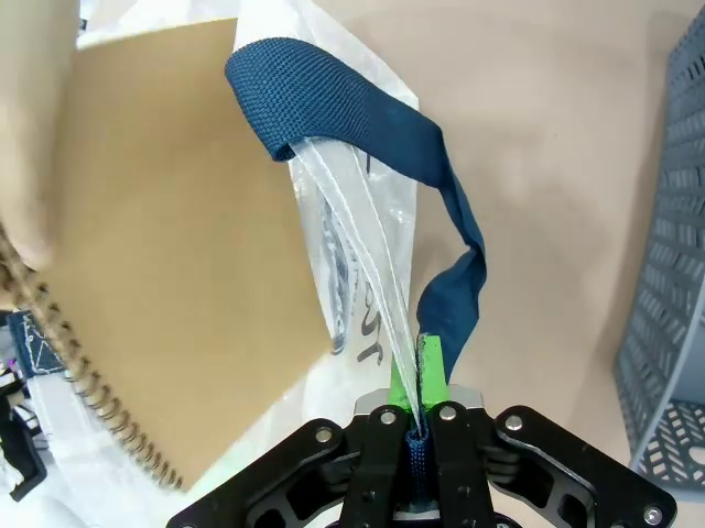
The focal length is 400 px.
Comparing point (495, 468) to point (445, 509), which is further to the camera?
point (495, 468)

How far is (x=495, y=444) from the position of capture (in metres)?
0.09

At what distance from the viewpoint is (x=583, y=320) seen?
28.4 centimetres

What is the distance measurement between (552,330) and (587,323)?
1.20 inches

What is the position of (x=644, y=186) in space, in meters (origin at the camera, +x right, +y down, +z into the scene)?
(0.228, -0.068, 0.255)

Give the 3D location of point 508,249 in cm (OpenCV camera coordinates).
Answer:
(11.7, -1.8, 29.7)

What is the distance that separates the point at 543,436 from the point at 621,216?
0.25m

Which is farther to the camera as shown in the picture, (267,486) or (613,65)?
(613,65)

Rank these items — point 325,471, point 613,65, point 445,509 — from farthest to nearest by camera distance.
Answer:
point 613,65 → point 325,471 → point 445,509

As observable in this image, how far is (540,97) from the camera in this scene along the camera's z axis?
273 mm

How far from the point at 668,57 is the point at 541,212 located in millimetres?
190

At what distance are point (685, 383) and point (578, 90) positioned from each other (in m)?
0.26

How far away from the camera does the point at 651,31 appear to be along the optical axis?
0.23 meters

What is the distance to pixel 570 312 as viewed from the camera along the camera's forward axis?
0.29 m

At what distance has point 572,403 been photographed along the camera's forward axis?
0.29 meters

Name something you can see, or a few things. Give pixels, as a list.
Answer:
- dark blue strap (331,109)

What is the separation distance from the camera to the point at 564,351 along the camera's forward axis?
0.29 metres

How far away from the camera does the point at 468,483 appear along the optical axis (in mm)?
74
